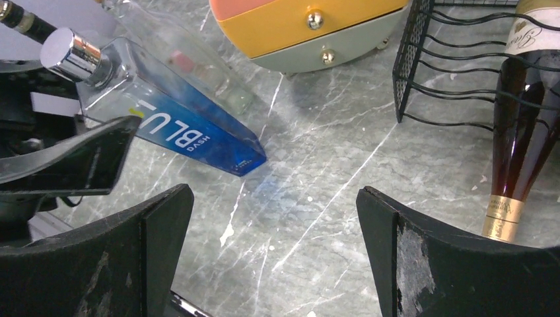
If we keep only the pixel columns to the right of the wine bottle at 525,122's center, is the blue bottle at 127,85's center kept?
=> No.
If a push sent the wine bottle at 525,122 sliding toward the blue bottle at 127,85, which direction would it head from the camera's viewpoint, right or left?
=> Left.
